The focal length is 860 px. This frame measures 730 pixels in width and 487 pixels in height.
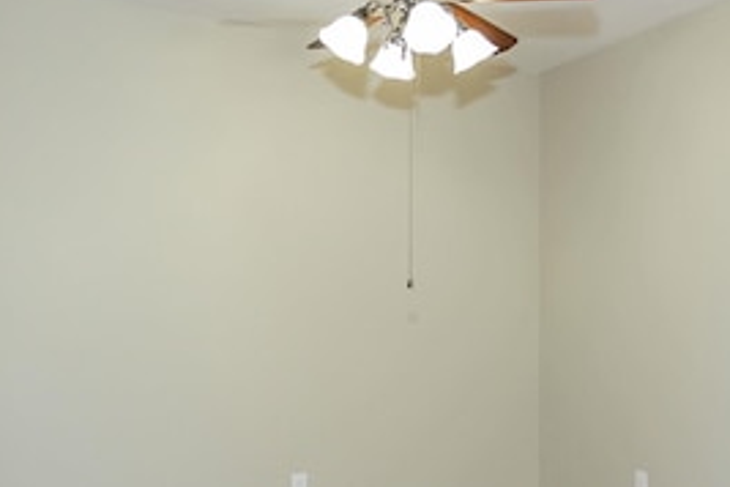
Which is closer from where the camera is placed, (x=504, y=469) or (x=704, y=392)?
(x=704, y=392)

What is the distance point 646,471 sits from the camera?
13.9ft

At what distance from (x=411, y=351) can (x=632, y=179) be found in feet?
4.99

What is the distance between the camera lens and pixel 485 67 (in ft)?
16.4

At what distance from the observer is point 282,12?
13.8 feet

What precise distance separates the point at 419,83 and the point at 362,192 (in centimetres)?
73

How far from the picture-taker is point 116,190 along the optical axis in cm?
418

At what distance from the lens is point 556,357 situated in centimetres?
499

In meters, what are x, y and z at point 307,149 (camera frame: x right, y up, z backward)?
(-0.27, 0.47, -4.60)

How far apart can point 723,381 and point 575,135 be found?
1729mm

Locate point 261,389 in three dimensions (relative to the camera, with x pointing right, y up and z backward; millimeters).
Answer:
(-504, -746, -4395)

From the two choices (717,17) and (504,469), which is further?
(504,469)

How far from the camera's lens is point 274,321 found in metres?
4.46

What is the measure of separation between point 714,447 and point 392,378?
5.72 feet

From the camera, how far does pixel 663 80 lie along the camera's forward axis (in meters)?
4.27

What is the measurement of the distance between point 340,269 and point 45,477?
5.60ft

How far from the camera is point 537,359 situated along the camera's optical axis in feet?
16.8

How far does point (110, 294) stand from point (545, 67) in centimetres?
272

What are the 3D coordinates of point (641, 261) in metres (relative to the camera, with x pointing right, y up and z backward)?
(1.45, -0.09, -4.36)

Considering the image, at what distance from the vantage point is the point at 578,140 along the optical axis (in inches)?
193
